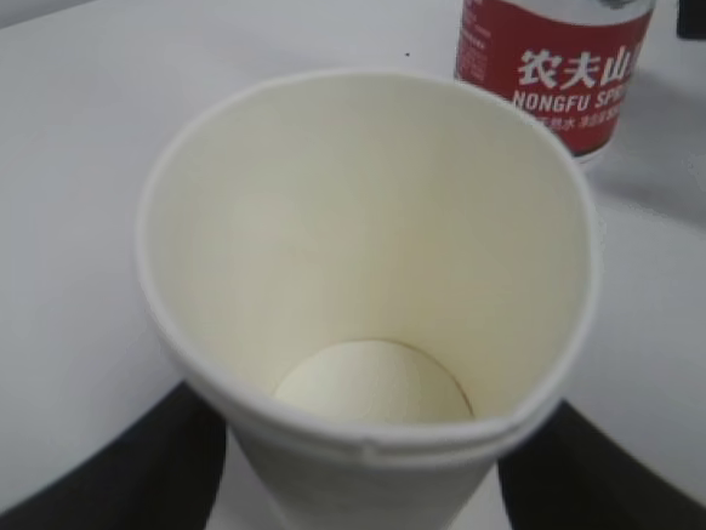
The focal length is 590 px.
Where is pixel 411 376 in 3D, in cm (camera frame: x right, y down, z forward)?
(1.6, 3.0, 15.9)

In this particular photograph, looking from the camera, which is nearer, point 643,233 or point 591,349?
point 591,349

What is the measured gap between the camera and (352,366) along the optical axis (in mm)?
161

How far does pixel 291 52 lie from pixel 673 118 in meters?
0.207

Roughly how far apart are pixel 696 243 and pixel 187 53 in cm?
28.0

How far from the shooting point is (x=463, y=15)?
0.661 ft

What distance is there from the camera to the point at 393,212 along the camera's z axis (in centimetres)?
13.0

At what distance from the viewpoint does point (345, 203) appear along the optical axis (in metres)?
0.127

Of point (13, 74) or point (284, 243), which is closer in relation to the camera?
point (284, 243)

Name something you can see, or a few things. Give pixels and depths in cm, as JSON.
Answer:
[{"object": "cup", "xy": [370, 249], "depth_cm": 13.9}]

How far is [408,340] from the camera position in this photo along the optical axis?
162 mm

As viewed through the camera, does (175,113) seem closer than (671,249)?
No

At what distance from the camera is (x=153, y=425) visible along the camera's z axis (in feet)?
0.309

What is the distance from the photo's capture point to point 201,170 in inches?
3.98

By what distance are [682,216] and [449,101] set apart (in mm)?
173

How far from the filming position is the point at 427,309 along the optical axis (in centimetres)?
14.9

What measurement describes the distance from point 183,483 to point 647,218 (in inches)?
8.18

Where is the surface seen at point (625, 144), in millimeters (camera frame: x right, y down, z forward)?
(126, -56, 276)
